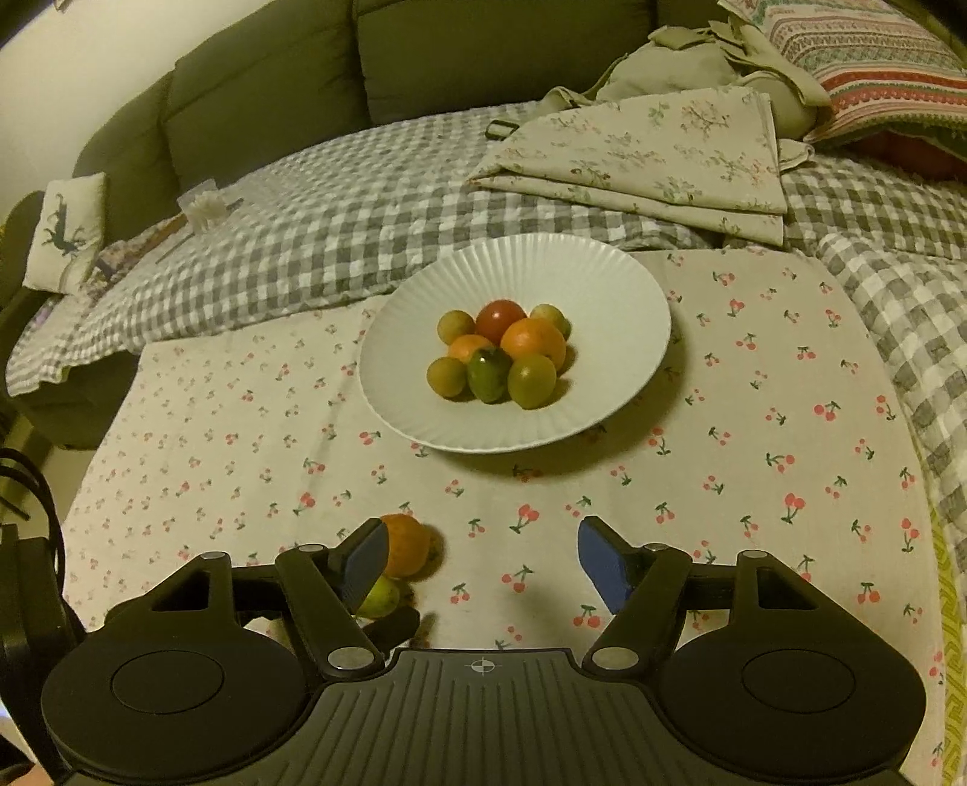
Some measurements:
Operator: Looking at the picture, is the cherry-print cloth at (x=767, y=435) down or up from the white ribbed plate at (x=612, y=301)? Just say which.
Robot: Down.
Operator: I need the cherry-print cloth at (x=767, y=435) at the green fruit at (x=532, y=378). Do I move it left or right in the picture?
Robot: Left.
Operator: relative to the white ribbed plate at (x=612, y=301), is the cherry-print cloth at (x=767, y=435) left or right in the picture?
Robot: Right.
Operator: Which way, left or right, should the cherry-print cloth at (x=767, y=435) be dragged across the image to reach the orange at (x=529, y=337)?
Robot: Left.
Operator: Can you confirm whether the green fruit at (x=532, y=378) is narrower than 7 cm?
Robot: Yep.
